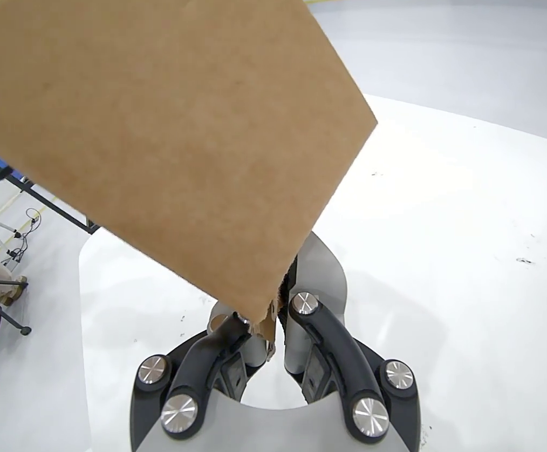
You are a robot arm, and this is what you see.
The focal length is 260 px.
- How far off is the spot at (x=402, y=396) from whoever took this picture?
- 2.5 inches
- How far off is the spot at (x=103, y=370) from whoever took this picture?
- 12.8 inches
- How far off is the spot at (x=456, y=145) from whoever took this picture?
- 11.6 inches
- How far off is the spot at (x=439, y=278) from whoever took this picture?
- 8.7 inches
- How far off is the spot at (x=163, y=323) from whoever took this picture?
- 12.9 inches
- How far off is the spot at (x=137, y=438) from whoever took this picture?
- 2.4 inches
